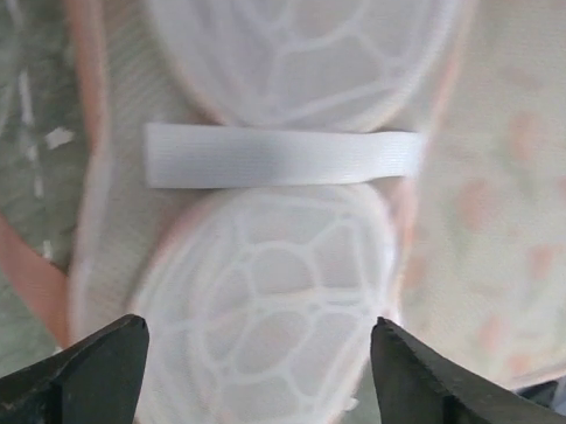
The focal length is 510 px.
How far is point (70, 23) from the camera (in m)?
0.16
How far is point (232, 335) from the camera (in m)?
0.25
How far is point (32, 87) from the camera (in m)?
0.16
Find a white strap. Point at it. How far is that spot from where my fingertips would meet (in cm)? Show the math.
Where the fingertips would meet: at (256, 325), depth ≈ 14.9 cm
White strap: at (197, 157), depth ≈ 19.8 cm
Ahead = object depth - fingertip depth = 19.8 - 14.9 = 4.9 cm
Right of the fingertips ≈ -2.5 cm
Down from the fingertips ≈ -6.0 cm
Total distance = √(ahead² + right² + down²) = √(4.9² + (-2.5)² + (-6.0)²) = 8.1 cm
